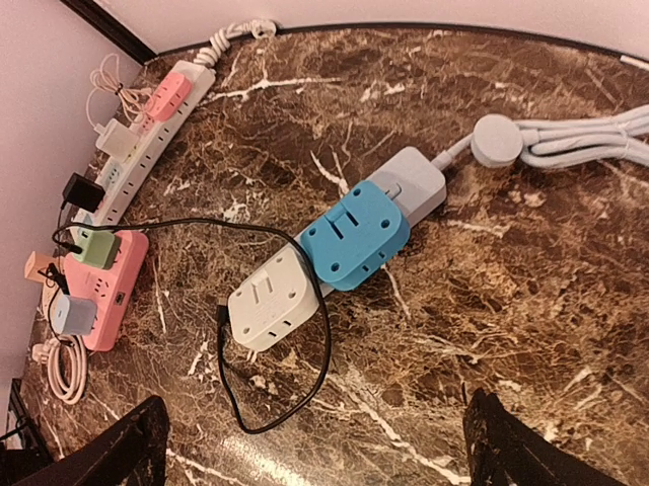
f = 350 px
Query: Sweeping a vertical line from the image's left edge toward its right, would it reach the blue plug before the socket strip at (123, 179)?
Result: no
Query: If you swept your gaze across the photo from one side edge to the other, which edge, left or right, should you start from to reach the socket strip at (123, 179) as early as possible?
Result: left
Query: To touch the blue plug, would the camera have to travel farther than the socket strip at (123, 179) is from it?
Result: no
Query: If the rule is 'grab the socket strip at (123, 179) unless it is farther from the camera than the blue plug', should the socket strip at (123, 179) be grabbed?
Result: no
